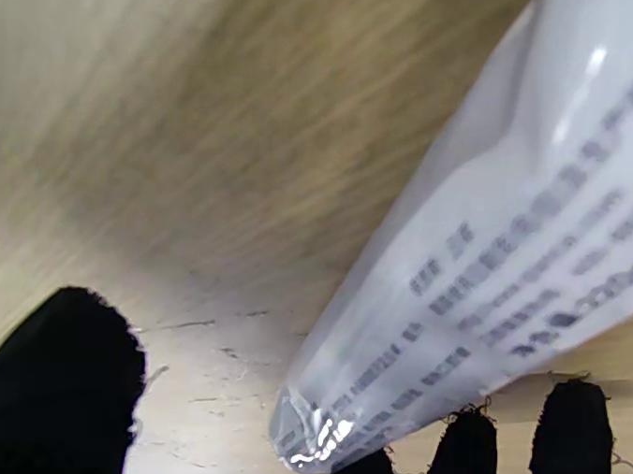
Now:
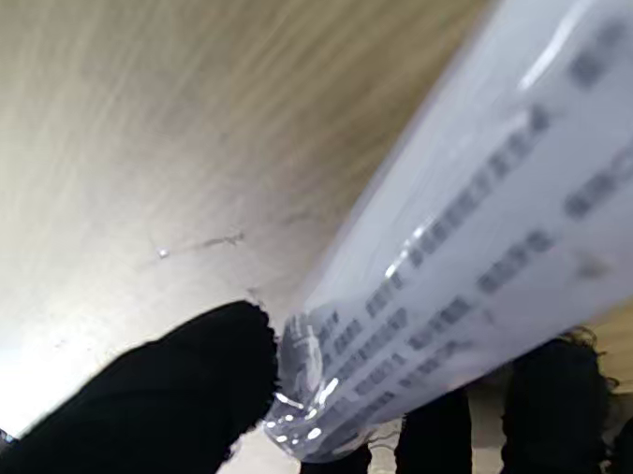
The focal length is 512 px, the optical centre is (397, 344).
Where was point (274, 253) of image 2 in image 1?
[244, 322]
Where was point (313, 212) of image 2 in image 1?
[273, 302]
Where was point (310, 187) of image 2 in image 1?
[269, 290]
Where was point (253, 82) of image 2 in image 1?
[216, 240]
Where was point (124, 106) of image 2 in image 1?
[100, 246]
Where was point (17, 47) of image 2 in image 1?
out of view
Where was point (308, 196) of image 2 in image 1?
[268, 295]
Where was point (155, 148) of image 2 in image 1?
[132, 268]
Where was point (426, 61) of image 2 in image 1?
[345, 238]
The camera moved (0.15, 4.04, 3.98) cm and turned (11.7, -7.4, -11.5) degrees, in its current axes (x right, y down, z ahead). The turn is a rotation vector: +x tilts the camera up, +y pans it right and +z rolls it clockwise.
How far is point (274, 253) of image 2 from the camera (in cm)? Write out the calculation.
In image 1: (244, 322)
Lens distortion: small
With the camera's turn undone = (244, 322) rotated by (-11.7, 7.4, 11.5) degrees = (310, 403)
Parallax in y = 403 - 253 = 150 px
Pixels from centre = 403 - 344 = 59 px
Depth = (focal length × move down - pixels from centre × move ahead) / parallax = (512 × 4.04 - 59 × 3.98) / 150 = (2068.48 - 234.82) / 150 = 1833.66 / 150 = 12.2 cm
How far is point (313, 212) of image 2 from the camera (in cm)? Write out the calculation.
In image 1: (273, 302)
Lens distortion: small
With the camera's turn undone = (273, 302) rotated by (-11.7, 7.4, 11.5) degrees = (341, 389)
Parallax in y = 389 - 212 = 177 px
Pixels from centre = 389 - 344 = 45 px
Depth = (focal length × move down - pixels from centre × move ahead) / parallax = (512 × 4.04 - 45 × 3.98) / 177 = (2068.48 - 179.1) / 177 = 1889.38 / 177 = 10.7 cm
